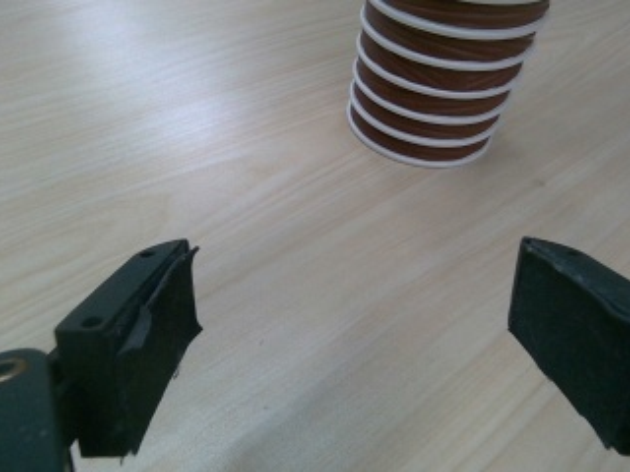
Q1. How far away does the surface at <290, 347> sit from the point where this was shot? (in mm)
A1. Roughly 164 mm

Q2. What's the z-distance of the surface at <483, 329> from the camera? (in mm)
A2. Roughly 174 mm

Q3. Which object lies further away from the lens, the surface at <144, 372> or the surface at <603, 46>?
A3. The surface at <603, 46>

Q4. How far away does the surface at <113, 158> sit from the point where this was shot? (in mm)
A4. Roughly 225 mm

